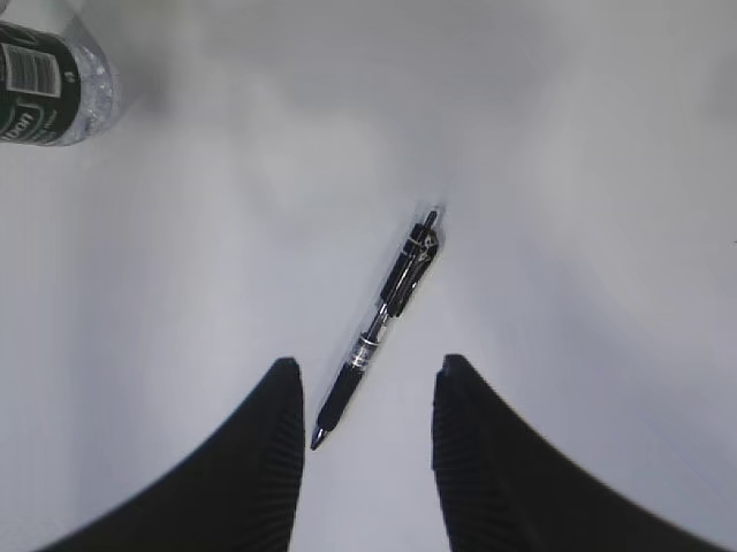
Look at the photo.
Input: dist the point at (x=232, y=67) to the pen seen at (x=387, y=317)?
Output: approximately 15.7 cm
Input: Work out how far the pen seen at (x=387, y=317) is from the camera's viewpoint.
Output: approximately 29.3 cm
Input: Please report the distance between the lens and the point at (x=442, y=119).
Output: approximately 27.7 cm
